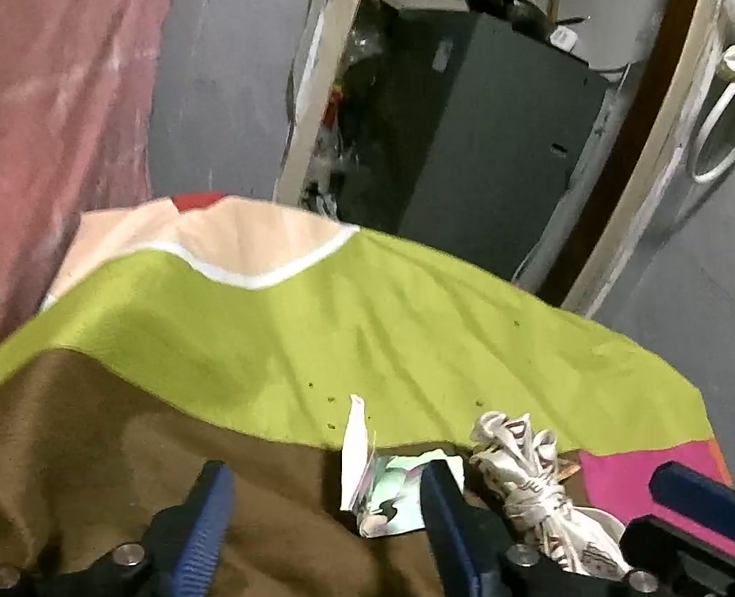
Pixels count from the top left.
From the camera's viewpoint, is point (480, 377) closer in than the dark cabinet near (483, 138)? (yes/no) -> Yes.
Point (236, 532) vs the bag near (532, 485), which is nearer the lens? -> Point (236, 532), I think.
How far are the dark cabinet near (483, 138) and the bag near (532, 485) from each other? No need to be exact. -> Roughly 1055 mm.
